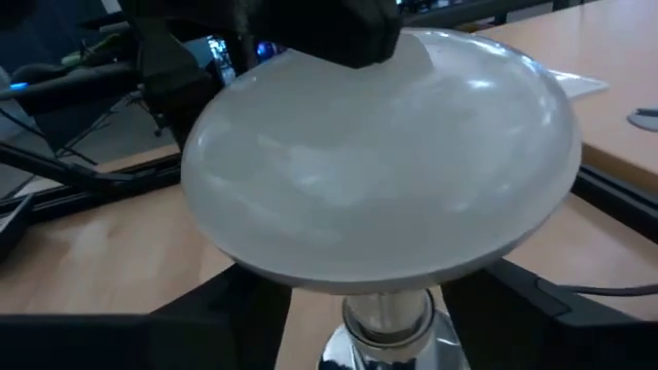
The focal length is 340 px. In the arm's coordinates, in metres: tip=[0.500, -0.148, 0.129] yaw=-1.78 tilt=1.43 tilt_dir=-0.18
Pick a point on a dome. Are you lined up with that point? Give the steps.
Dome: at (381, 164)
Spot straight below the gripper: (364, 243)
Offset right in the image ≈ 0.007 m
Offset up in the image ≈ -0.030 m (as if seen from straight overhead; perspective puts the point's pixel above the landing spot)
Image right, in the arm's axes = (cos(yaw), sin(yaw)) = (cos(-1.78), sin(-1.78)) = (-0.208, -0.978)
Image up, in the arm's axes = (-sin(yaw), cos(yaw)) = (0.978, -0.208)
Move = offset right × image right + offset up × image up = 0.007 × (-0.208, -0.978) + (-0.030) × (0.978, -0.208) = (-0.031, -0.001) m
New position = tip + move = (0.500, -0.148) + (-0.031, -0.001) = (0.469, -0.149) m
Length of the move = √((-0.031)² + (-0.001)²) = 0.031 m
Lined up (within 0.02 m)? 0.031 ≥ 0.02, so no
